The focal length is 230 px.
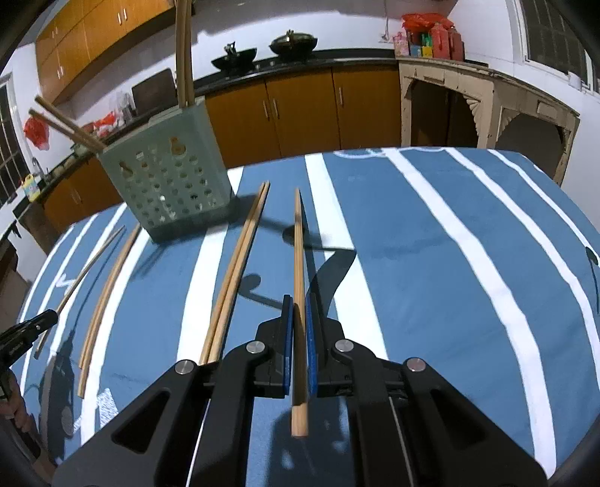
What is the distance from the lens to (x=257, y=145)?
1354 millimetres

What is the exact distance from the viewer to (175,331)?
0.574 ft

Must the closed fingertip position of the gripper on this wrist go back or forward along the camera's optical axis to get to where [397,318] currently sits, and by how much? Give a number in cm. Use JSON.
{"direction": "forward", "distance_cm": 2.7}

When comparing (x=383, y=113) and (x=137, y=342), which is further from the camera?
(x=383, y=113)

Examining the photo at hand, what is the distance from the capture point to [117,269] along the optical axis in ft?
0.794

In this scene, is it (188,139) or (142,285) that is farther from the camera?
(142,285)

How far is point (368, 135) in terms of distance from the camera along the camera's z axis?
1.338 meters

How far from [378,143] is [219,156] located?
55.54 inches

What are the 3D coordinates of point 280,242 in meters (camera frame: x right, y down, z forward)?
(-0.019, -0.001, 0.236)

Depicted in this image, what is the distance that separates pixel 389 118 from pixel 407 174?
4.109 ft

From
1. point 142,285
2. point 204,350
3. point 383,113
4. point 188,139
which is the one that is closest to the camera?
point 204,350

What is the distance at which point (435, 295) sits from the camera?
0.535 feet

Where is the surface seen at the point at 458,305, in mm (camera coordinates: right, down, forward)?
(129, 50, 151)

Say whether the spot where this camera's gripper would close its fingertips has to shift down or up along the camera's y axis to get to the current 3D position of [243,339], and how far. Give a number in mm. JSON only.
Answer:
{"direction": "down", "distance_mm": 37}

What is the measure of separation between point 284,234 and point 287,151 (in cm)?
129.9

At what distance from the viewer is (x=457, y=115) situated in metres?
1.162

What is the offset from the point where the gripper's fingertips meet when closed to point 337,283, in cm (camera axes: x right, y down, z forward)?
(3.0, -0.3, 6.0)

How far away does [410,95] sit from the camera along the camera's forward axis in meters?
1.035

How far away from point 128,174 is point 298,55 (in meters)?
1.504

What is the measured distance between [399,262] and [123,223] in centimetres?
44.2

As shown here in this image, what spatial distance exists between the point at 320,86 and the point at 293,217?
48.10 inches

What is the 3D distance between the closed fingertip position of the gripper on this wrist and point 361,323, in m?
0.059

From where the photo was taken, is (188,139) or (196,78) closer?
(188,139)

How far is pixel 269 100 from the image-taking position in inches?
45.46

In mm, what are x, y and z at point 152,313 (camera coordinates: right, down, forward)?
(-148, 70, 191)

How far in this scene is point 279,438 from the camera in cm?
10.8

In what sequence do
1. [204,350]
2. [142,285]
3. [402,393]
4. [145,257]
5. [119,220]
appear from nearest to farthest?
[402,393] < [204,350] < [142,285] < [145,257] < [119,220]
